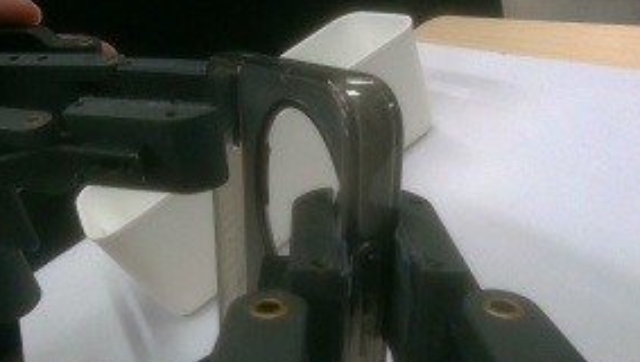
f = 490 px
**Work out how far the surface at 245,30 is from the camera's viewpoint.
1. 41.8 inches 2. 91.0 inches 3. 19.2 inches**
1.

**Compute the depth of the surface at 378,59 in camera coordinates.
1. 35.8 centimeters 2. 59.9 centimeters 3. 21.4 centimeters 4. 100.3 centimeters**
1.

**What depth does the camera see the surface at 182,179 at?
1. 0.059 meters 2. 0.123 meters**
2.

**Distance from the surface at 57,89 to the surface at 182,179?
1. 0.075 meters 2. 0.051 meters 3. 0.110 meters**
1.

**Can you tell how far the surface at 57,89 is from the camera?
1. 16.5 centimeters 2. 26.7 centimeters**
1.

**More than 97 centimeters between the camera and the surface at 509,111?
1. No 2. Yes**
1.

